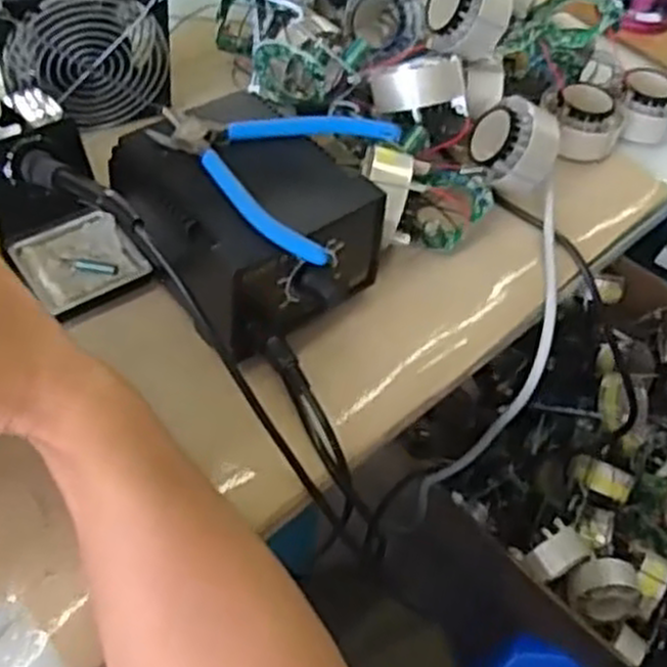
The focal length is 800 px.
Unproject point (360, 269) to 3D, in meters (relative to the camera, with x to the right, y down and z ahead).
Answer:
(0.017, -0.042, 0.510)

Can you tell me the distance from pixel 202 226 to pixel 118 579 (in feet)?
0.604

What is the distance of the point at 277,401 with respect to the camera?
0.483 meters

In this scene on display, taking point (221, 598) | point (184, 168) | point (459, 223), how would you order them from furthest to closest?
point (459, 223) → point (184, 168) → point (221, 598)

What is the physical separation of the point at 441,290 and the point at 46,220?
277 mm

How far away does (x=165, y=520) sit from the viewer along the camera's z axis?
1.199 feet

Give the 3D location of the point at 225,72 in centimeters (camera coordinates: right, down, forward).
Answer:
(-9.3, -22.4, 66.3)

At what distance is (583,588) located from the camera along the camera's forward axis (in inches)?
31.55

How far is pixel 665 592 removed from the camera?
832 millimetres

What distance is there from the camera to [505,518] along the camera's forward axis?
873 millimetres

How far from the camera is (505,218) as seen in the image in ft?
1.930

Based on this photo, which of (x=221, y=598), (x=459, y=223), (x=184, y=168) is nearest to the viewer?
(x=221, y=598)

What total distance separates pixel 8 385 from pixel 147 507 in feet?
0.267

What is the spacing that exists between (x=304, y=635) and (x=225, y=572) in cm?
4.5

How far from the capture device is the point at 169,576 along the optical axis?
364mm

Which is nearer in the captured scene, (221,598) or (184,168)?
(221,598)

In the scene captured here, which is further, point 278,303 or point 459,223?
point 459,223

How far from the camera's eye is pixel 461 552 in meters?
0.781

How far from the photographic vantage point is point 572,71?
25.38 inches

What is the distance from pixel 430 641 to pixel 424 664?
17mm

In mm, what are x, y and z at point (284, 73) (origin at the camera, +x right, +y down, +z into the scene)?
(-38, -202, 602)

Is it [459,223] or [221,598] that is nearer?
[221,598]

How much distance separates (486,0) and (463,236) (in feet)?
0.551
